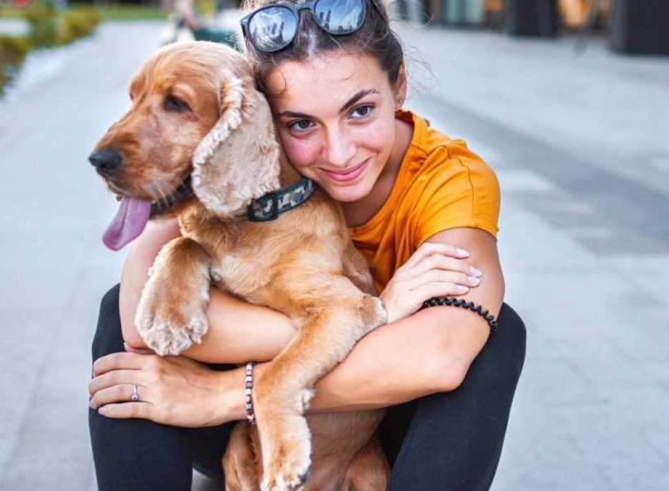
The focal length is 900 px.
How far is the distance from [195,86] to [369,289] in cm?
71

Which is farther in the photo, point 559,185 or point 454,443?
point 559,185

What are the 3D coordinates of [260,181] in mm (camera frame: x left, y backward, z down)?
(169, -2057, -146)

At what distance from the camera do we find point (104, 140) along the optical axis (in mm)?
1927

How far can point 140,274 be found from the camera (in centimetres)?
229

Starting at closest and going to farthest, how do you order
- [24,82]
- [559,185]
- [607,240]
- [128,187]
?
1. [128,187]
2. [607,240]
3. [559,185]
4. [24,82]

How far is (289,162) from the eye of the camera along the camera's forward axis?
88.6 inches

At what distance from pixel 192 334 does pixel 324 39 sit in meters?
0.75

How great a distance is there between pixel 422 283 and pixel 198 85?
2.23ft

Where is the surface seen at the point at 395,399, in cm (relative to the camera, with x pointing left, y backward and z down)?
(-14, -208, 35)

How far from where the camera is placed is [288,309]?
2.16 meters

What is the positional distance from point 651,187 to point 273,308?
5961 mm

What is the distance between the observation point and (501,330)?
2215 millimetres

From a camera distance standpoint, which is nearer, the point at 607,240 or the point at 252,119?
the point at 252,119

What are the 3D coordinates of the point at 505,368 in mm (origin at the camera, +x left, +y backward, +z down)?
(-401, -2141, 288)

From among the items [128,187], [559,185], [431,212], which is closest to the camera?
[128,187]

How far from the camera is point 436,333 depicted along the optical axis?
6.74ft

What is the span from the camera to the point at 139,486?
2.04 meters

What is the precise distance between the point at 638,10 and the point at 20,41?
12.6m

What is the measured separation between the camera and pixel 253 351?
2151 millimetres

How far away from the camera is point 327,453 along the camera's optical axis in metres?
2.21

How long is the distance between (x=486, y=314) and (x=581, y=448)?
5.08 ft

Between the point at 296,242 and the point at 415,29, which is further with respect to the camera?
the point at 415,29
